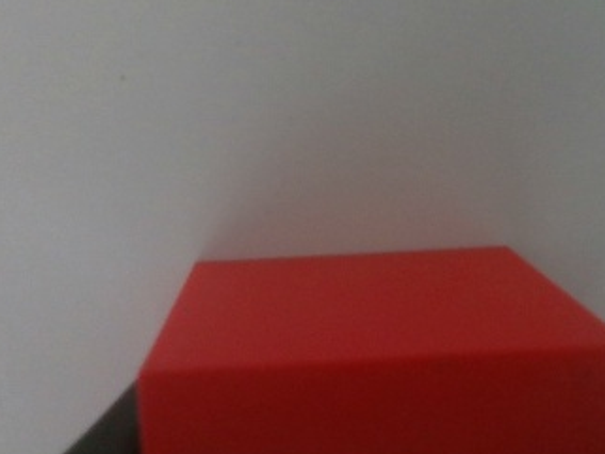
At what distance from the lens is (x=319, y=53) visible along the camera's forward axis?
0.436ft

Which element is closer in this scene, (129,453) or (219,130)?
(129,453)

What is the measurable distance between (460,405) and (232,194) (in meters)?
0.058

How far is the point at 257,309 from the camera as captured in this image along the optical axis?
0.364 feet

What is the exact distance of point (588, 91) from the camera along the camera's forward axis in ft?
0.443

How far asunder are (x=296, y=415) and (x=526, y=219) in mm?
64

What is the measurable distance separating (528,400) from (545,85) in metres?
0.062

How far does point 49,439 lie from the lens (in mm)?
140

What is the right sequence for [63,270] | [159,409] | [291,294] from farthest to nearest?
[63,270] > [291,294] > [159,409]

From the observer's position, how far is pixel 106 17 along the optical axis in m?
0.132

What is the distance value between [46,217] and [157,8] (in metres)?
0.037

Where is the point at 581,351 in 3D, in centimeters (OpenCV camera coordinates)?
(3.1, 1.4, 9.2)

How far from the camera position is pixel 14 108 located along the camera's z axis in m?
0.133

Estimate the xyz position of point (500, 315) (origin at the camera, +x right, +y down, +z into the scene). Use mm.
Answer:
(25, 11, 105)

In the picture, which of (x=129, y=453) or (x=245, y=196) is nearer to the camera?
(x=129, y=453)

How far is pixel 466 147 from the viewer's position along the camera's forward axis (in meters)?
0.135

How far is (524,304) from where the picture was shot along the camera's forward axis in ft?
0.360

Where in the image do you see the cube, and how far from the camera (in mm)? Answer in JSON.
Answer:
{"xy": [387, 398], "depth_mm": 90}
